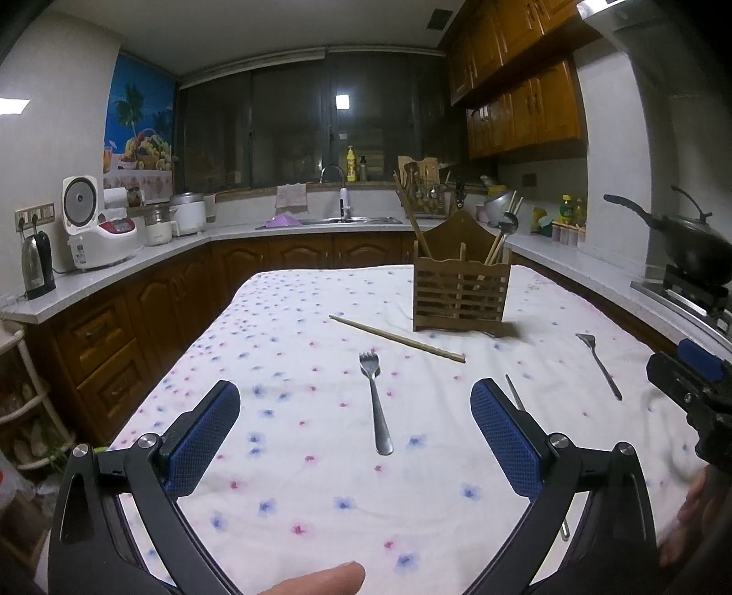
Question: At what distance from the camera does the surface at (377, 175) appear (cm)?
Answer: Approximately 195 centimeters.

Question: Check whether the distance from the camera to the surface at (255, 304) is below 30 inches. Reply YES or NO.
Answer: YES.

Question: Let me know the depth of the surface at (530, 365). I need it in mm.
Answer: Approximately 318 millimeters.

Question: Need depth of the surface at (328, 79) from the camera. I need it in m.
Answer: Approximately 1.72 meters.

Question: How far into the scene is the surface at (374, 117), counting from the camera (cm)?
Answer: Approximately 183 centimeters.

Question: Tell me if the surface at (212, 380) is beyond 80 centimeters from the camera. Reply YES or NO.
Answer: NO.

